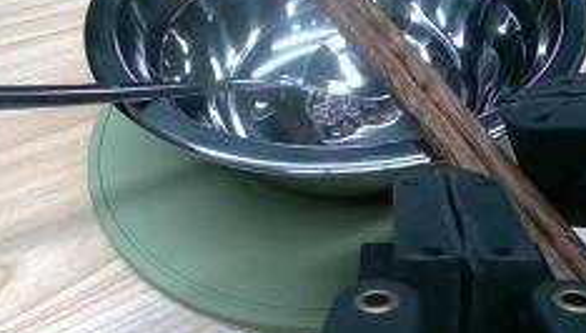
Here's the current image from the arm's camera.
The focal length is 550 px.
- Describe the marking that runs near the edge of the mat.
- A thin dark line curves along just inside the edge.
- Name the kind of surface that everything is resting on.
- It is a light-coloured wooden surface with visible grain.
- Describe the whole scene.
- A shiny metal bowl sits on a round green mat on a light wooden surface. A thin metal utensil reaches into the bowl from the left, and brown wooden sticks lie diagonally across it. Black gripper parts are visible at the lower right.
- The steel bowl at <256, 31> vs the metal utensil at <46, 96>, which is nearer the lens? Answer in a sentence.
- Depth-wise, of the steel bowl at <256, 31> and the metal utensil at <46, 96>, the nearer is the metal utensil.
- Are the camera and the long wooden stick at <447, 123> separated by more than 5 centimeters? Answer yes or no.
- yes
